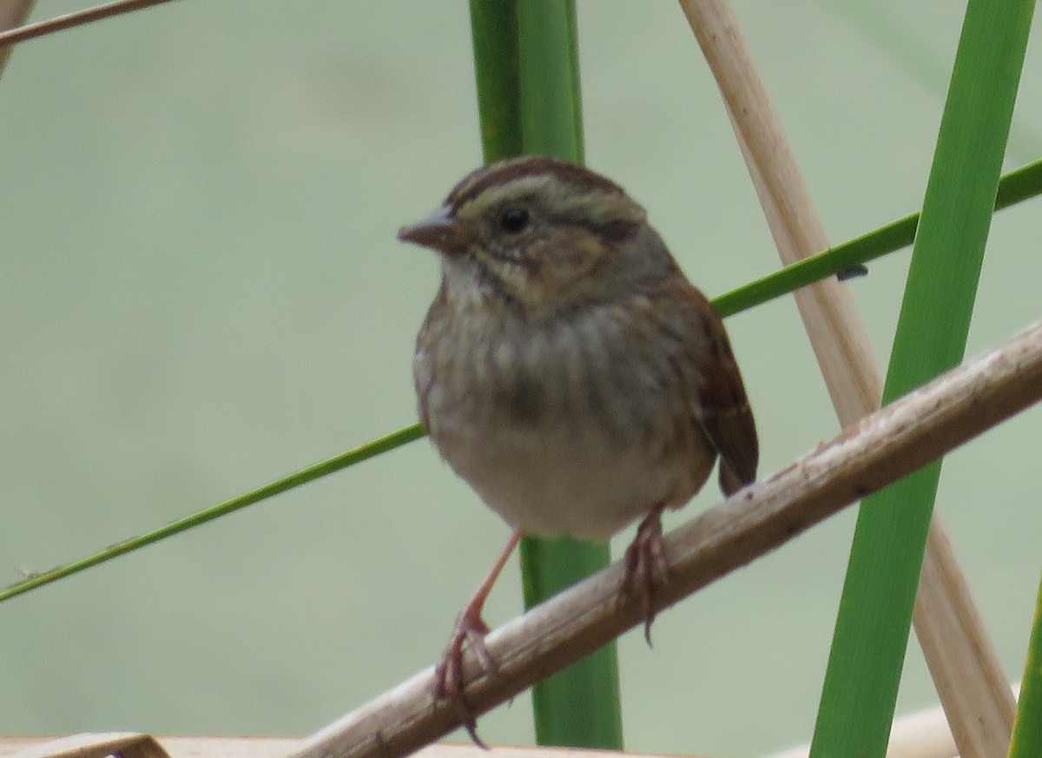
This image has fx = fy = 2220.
Not the length, the width: how wide is the perched bird at [569, 370] in inches? Tell me briefly.
The perched bird at [569, 370]: about 2.2 inches.
Depth estimate for the perched bird at [569, 370], please. Measure in inches. Tell me briefly.
Its depth is about 15.0 inches.
